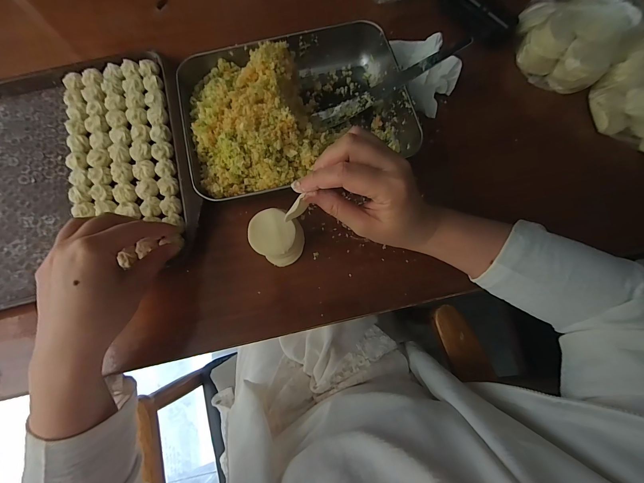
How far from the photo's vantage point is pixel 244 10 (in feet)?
1.460

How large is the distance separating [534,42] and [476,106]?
90mm

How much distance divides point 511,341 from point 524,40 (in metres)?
0.624

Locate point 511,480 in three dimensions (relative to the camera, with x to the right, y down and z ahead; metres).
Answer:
(0.138, 0.175, 0.214)

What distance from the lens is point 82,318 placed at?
8.84 inches

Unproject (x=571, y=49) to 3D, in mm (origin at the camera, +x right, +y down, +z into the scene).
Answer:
(305, -235, 357)

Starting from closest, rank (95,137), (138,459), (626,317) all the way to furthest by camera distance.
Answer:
(626,317)
(138,459)
(95,137)

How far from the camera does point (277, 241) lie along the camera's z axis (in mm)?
297

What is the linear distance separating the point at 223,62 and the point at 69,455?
41.8 cm

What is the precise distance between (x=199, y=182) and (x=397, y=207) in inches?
8.31

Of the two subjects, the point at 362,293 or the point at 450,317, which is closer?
the point at 362,293

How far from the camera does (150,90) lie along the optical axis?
376 mm

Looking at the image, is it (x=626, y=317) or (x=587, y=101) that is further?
(x=587, y=101)

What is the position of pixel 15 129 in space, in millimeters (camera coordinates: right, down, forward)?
(-394, -144, 376)

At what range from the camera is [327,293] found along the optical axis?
1.053 feet

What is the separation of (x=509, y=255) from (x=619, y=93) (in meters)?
0.288

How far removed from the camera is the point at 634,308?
10.16 inches

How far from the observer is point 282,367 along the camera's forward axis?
1.632 feet

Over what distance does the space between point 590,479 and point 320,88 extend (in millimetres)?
449

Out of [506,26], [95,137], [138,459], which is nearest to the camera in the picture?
[138,459]

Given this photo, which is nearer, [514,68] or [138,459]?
[138,459]

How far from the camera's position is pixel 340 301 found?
320 mm

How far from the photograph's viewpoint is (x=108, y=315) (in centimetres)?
23.9
